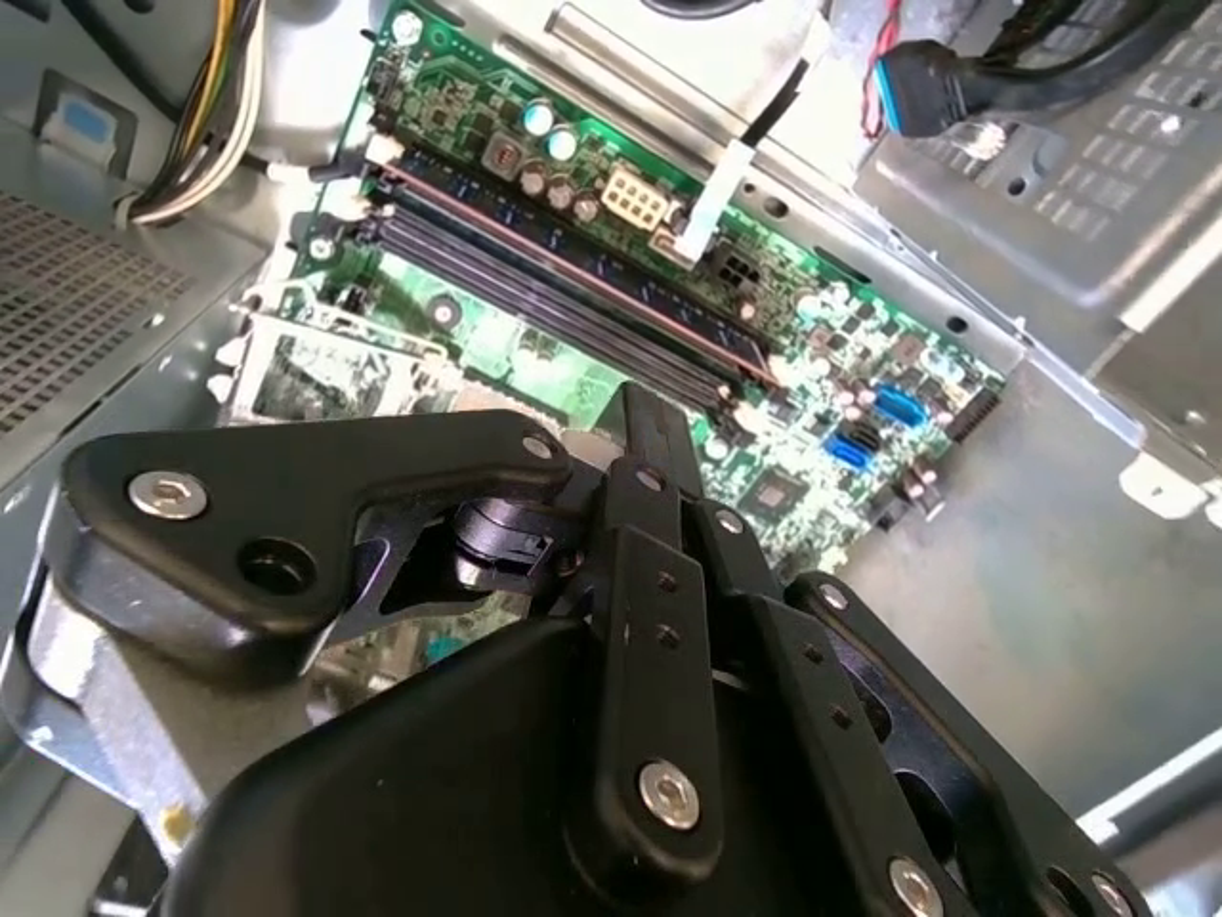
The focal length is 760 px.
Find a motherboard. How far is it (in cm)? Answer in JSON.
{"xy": [503, 268], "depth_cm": 24.7}
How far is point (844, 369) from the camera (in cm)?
27.9
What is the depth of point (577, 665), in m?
0.08
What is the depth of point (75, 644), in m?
0.07
